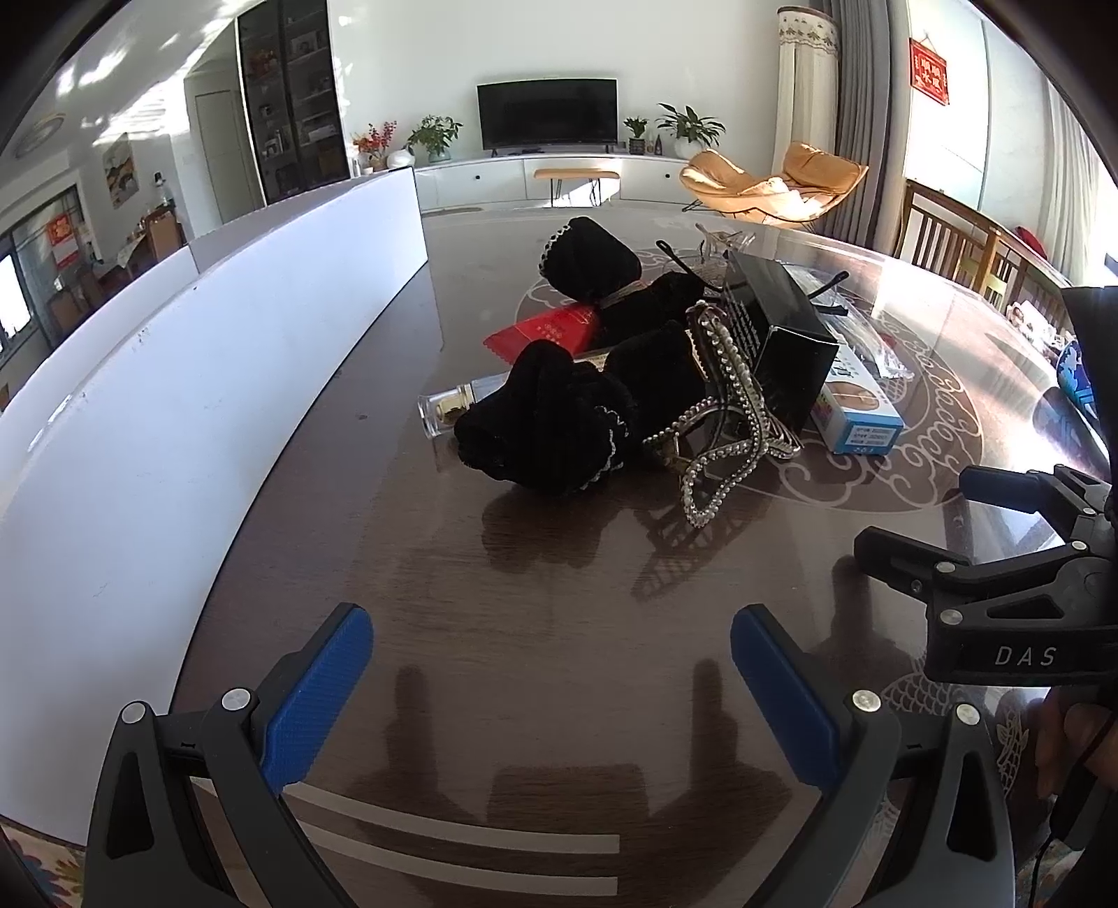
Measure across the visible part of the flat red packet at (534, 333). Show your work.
Actual size: about 5.9 cm
Opposite edges: (483, 340), (597, 326)
Size in pixels = sqrt((597 - 483)^2 + (340 - 326)^2) = 115 px
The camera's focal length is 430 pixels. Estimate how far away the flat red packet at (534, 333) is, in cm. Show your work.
Depth = focal length * actual size / size in pixels = 430 * 5.9 / 115 = 22.1 cm
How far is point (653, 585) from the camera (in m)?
0.136
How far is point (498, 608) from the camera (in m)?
0.135
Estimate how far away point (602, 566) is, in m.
0.143
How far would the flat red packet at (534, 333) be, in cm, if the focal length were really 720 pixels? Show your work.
Depth = focal length * actual size / size in pixels = 720 * 5.9 / 115 = 36.9 cm
